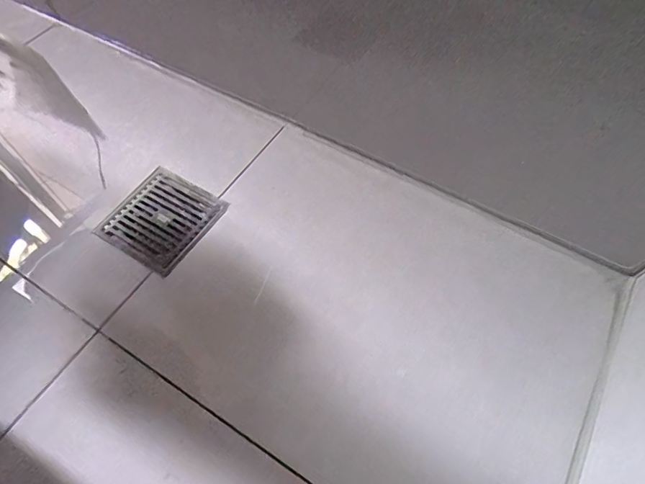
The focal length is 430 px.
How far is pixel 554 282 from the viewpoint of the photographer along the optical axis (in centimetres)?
41.5

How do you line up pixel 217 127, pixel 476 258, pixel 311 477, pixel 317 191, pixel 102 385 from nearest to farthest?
pixel 311 477
pixel 102 385
pixel 476 258
pixel 317 191
pixel 217 127

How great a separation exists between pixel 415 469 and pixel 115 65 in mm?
608

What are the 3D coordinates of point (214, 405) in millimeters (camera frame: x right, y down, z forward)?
(-89, 134, 350)

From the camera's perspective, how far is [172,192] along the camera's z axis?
463 millimetres

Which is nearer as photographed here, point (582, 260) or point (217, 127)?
point (582, 260)

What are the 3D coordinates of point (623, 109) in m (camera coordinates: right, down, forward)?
(0.172, -0.076, 0.243)

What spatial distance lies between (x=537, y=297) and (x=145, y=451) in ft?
1.22

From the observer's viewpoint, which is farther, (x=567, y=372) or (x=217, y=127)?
(x=217, y=127)

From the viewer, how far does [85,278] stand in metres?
0.41

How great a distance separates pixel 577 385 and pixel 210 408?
1.061 ft

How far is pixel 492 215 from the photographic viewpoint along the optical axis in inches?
17.40

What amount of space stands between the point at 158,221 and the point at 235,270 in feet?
0.34

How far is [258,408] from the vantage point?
352mm

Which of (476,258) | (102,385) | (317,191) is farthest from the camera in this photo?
(317,191)

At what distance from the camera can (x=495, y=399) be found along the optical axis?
1.213 feet

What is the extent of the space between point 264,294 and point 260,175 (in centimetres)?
13.6

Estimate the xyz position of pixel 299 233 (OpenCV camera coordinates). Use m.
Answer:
(-0.023, -0.008, 0.437)

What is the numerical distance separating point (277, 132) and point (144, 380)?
0.29 meters

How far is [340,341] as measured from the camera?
38.4cm

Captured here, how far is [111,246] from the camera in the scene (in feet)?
1.41

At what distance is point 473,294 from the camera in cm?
40.2
